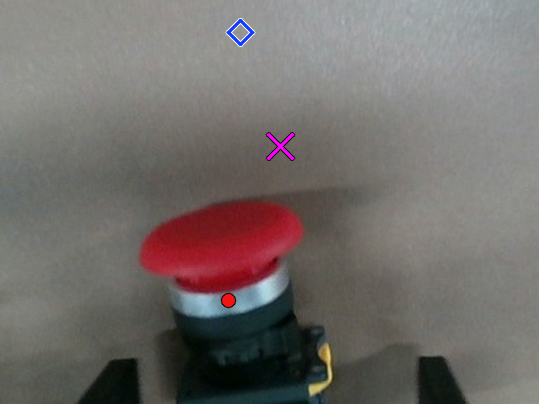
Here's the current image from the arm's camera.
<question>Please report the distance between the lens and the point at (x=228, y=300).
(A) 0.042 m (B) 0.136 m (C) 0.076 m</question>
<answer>(B) 0.136 m</answer>
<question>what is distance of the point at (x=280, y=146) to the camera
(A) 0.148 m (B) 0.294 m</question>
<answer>(A) 0.148 m</answer>
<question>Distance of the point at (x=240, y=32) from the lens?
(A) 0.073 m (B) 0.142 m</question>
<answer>(B) 0.142 m</answer>
